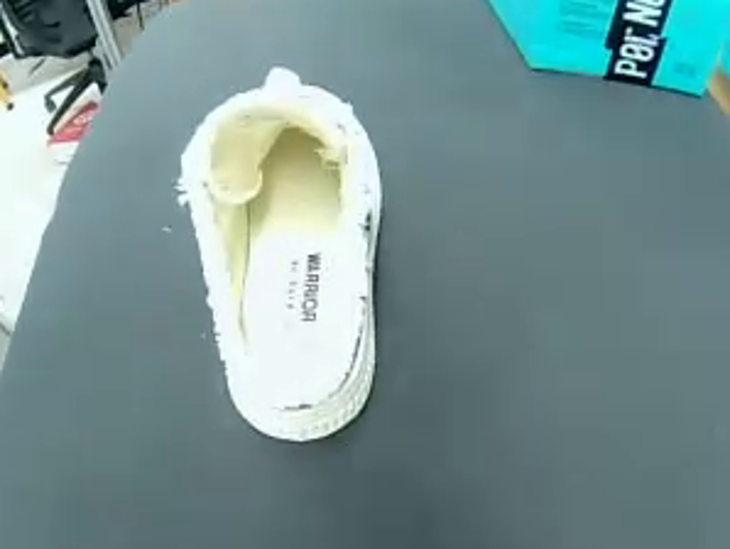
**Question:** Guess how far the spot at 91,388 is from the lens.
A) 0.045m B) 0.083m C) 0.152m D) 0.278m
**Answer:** D

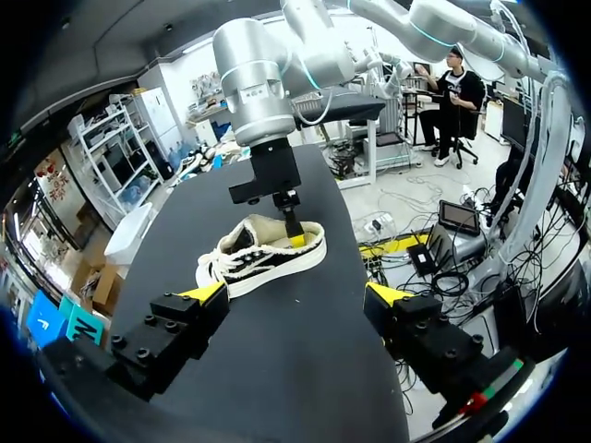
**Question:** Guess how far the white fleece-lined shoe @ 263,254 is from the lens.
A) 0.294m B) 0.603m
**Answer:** A

